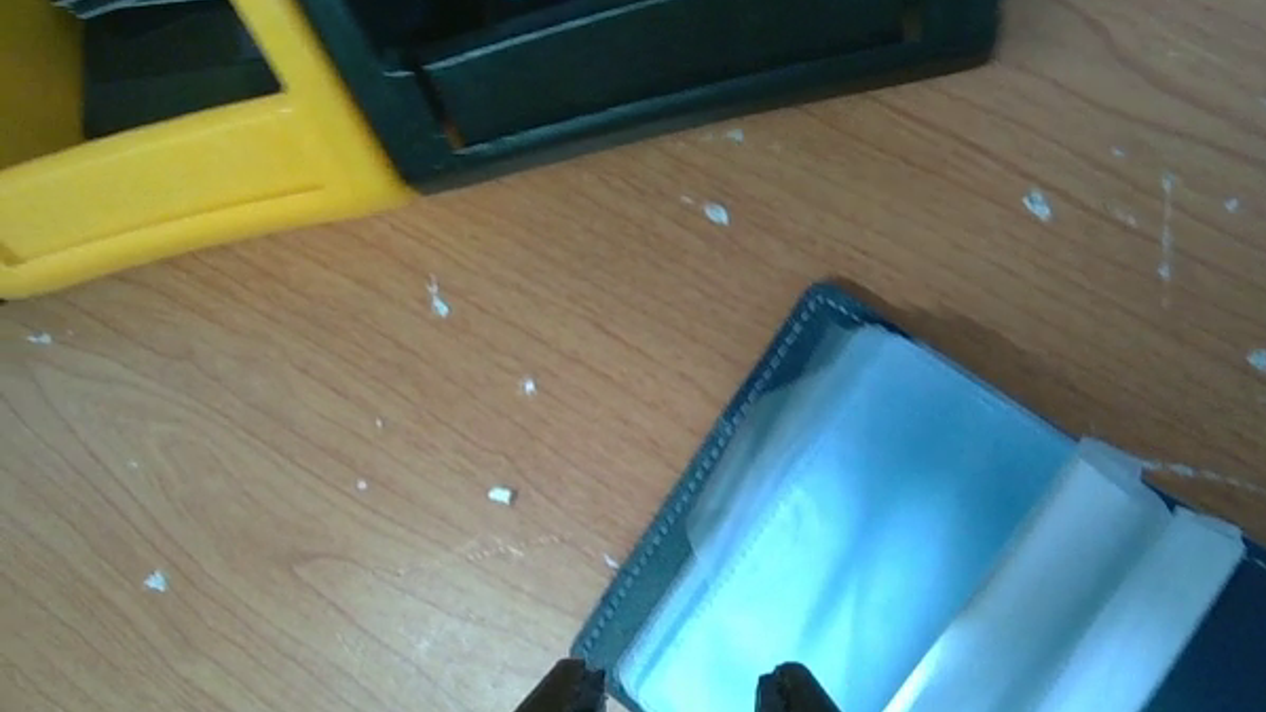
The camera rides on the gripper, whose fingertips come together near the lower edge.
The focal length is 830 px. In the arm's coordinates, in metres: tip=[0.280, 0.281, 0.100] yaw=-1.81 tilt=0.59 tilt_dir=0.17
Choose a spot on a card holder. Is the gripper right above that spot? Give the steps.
Card holder: at (888, 522)
Spot straight below the gripper: (786, 591)
Gap right in the image ≈ 0.020 m
Gap up in the image ≈ 0.014 m
Image right, in the arm's axes = (cos(yaw), sin(yaw)) = (cos(-1.81), sin(-1.81)) = (-0.237, -0.972)
Image up, in the arm's axes = (-sin(yaw), cos(yaw)) = (0.972, -0.237)
Move = gap right · image right + gap up · image up = 0.020 · (-0.237, -0.972) + 0.014 · (0.972, -0.237) = (0.009, -0.023) m
Target = tip + move = (0.280, 0.281) + (0.009, -0.023) = (0.289, 0.258) m
Distance to move = √(0.009² + (-0.023)²) = 0.025 m
Lined up (within 0.02 m)? 0.025 ≥ 0.02, so no
